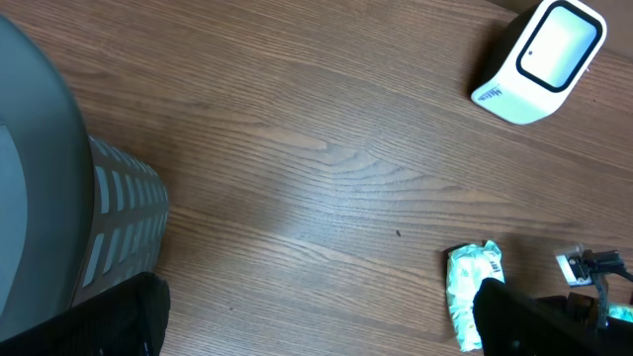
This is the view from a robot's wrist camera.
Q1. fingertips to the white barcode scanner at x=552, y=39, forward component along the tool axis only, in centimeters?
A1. Moving straight along its axis, the tool tip reaches the level of the white barcode scanner at x=552, y=39 after 31.9 centimeters.

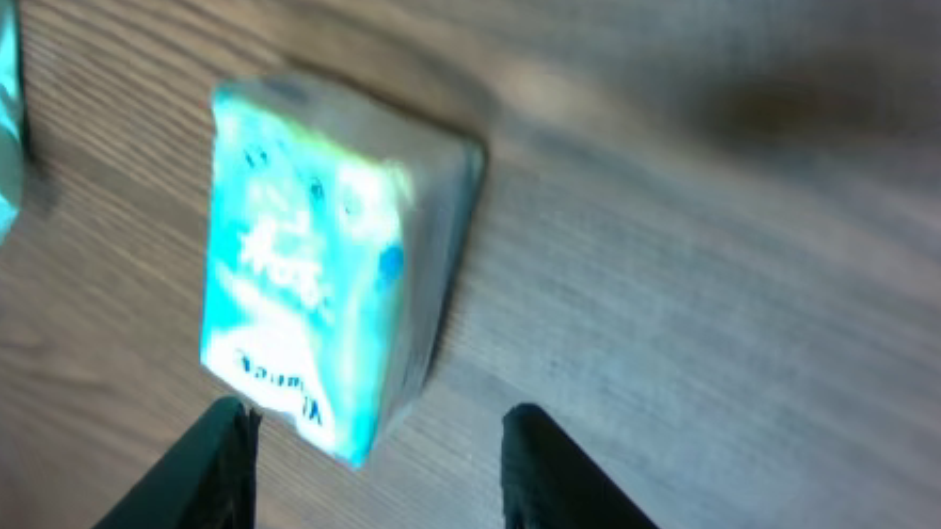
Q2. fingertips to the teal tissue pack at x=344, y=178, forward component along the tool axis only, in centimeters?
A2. Moving straight along its axis, the tool tip reaches the level of the teal tissue pack at x=344, y=178 after 3.5 centimeters.

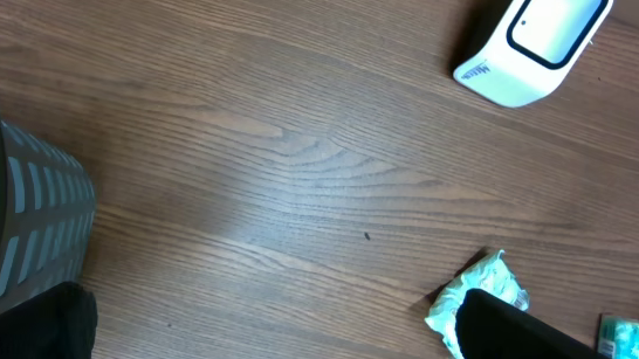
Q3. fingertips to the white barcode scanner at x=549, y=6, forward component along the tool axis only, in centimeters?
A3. Moving straight along its axis, the tool tip reaches the level of the white barcode scanner at x=549, y=6 after 31.9 centimeters.

